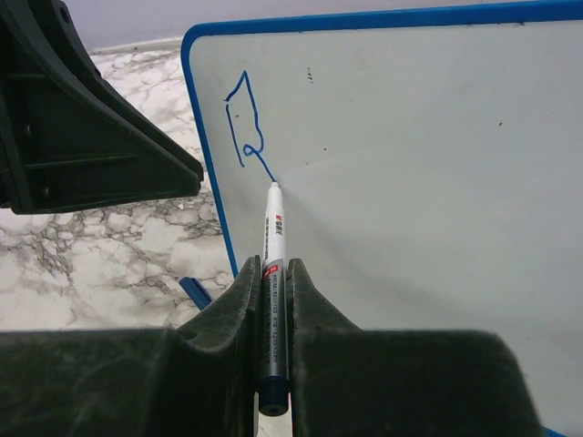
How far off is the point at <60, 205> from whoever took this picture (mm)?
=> 175
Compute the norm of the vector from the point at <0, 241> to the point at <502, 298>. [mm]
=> 570
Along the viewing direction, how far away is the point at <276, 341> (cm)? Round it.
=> 10
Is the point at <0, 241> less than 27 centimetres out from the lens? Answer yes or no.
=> no
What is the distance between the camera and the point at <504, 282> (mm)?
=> 157
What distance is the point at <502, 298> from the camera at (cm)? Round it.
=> 16
